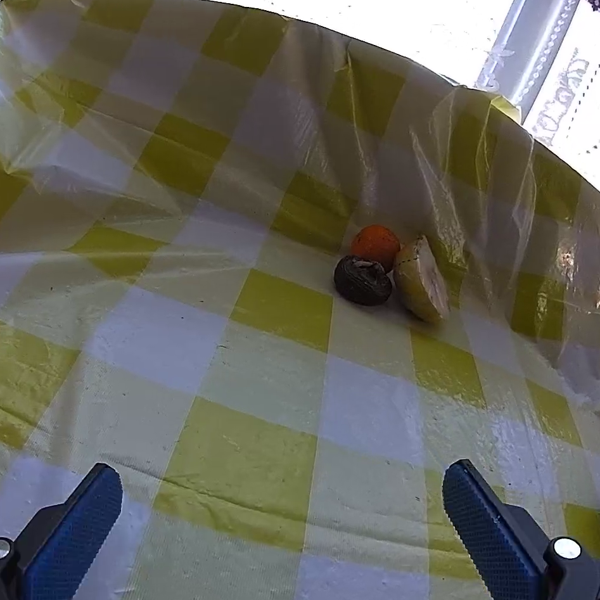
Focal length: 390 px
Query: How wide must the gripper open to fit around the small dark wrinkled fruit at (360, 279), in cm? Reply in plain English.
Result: The real width of the small dark wrinkled fruit at (360, 279) is roughly 4.2 cm.
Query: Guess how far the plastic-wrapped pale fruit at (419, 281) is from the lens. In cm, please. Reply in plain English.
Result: The plastic-wrapped pale fruit at (419, 281) sits 24.7 cm from the camera.
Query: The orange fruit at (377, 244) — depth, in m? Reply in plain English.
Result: From the viewpoint of this photo, the orange fruit at (377, 244) is 0.273 m away.
